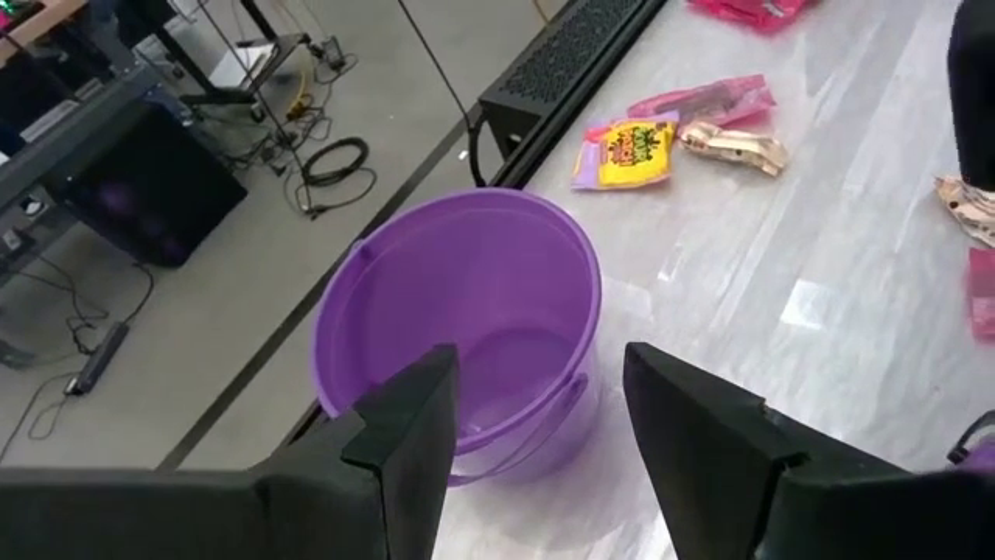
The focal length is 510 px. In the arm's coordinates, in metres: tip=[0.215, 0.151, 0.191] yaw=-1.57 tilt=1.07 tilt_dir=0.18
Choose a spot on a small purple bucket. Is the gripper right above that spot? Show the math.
Small purple bucket: at (459, 313)
Where the gripper would land: (640, 559)
Error right in the picture ≈ -0.088 m
Error up in the picture ≈ 0.141 m
Picture right, in the arm's axes = (cos(yaw), sin(yaw)) = (cos(-1.57), sin(-1.57)) = (0.001, -1.000)
Picture up, in the arm's axes = (-sin(yaw), cos(yaw)) = (1.000, 0.001)
Move = error right × picture right + error up × picture up = -0.088 × (0.001, -1.000) + 0.141 × (1.000, 0.001) = (0.141, 0.088) m
Target = tip + move = (0.215, 0.151) + (0.141, 0.088) = (0.356, 0.239) m
Distance to move = √(0.141² + 0.088²) = 0.166 m
Lined up (within 0.02 m)? 0.166 ≥ 0.02, so no
